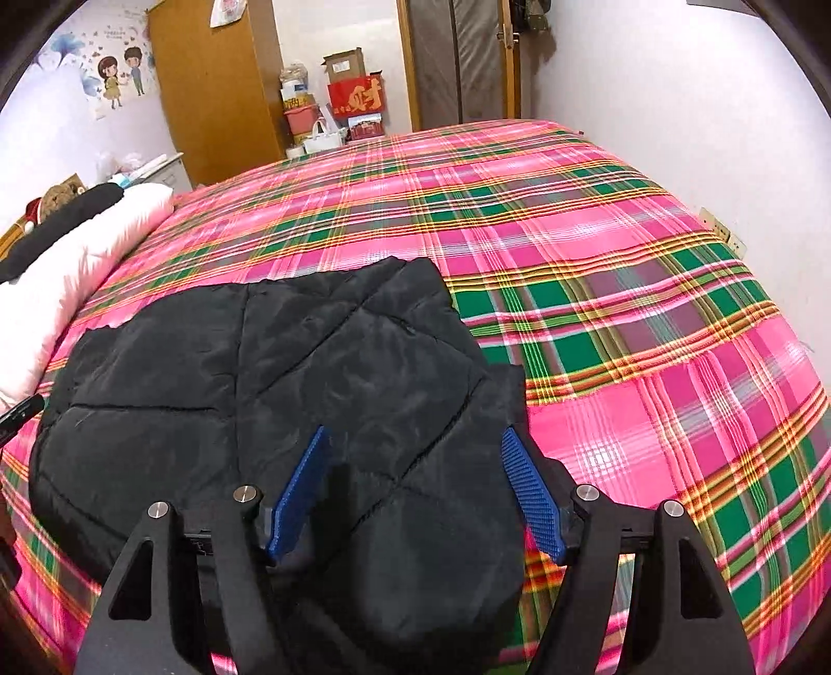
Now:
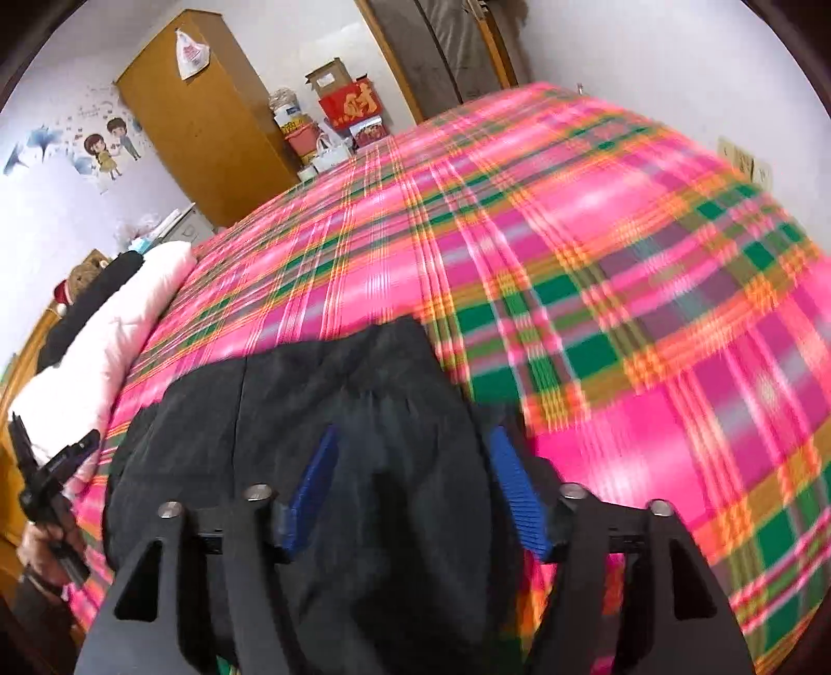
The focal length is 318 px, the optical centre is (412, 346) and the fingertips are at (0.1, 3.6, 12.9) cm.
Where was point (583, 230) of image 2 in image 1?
[576, 253]
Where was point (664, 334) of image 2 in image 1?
[640, 346]
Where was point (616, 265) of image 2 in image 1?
[602, 284]
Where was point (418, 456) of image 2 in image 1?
[426, 419]
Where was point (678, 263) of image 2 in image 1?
[655, 294]
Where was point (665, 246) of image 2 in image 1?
[645, 279]
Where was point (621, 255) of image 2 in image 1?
[607, 277]
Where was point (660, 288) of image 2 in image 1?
[639, 310]
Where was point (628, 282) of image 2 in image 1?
[612, 300]
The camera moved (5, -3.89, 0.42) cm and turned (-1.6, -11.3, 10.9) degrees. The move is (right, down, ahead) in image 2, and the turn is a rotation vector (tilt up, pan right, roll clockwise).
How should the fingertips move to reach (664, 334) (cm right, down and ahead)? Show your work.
Match in image 1: (640, 346)
Lens distortion: significant, but it mostly cancels in the depth
With the camera's turn undone = (640, 346) rotated by (1.6, 11.3, -10.9) degrees = (747, 278)
Parallax in x = 747 − 664 = 83 px
Pixels from centre = 747 − 412 = 335 px
Depth = (focal length × move right − pixels from centre × move ahead) ÷ parallax = (318 × 5 − 335 × 0.42) ÷ 83 = (1590 − 140.7) ÷ 83 = 1449.3 ÷ 83 = 17.5 cm
Right of the camera ≈ 18.1 cm
Down from the camera ≈ -0.9 cm
From the fingertips = (right, down, depth) − fingertips = (18.1, -0.9, 17.5) − (0.1, 3.6, 12.9) = (18.0, -4.5, 4.6) cm
If I closed now, would that point be between the fingertips? no
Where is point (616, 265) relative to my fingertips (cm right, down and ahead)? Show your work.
Match in image 1: (602, 284)
Lens distortion: significant, but it mostly cancels in the depth
With the camera's turn undone = (602, 284) rotated by (1.6, 11.3, -10.9) degrees = (682, 217)
Parallax in x = 682 − 616 = 66 px
Pixels from centre = 682 − 412 = 270 px
Depth = (focal length × move right − pixels from centre × move ahead) ÷ parallax = (318 × 5 − 270 × 0.42) ÷ 66 = (1590 − 113.4) ÷ 66 = 1476.6 ÷ 66 = 22.4 cm
Right of the camera ≈ 17.4 cm
Down from the camera ≈ -7.0 cm
From the fingertips = (right, down, depth) − fingertips = (17.4, -7.0, 22.4) − (0.1, 3.6, 12.9) = (17.3, -10.6, 9.5) cm
If I closed now, would that point be between the fingertips? no
